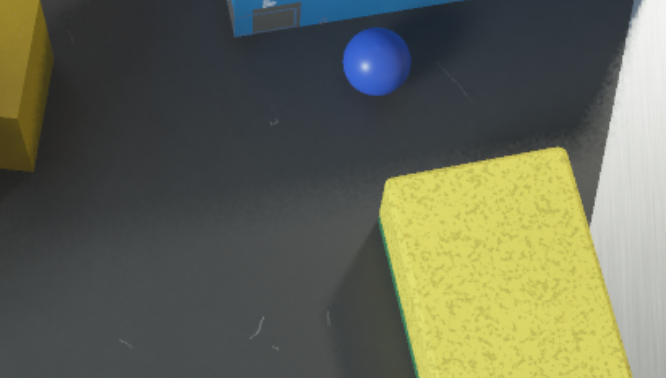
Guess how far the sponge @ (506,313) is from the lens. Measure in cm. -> 57.0cm
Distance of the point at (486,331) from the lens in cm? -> 56.7cm
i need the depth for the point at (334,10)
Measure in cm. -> 64.1cm
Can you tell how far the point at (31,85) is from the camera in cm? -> 59.7cm
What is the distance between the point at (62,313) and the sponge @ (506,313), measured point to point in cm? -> 15.9cm
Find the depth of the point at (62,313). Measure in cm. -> 60.0cm
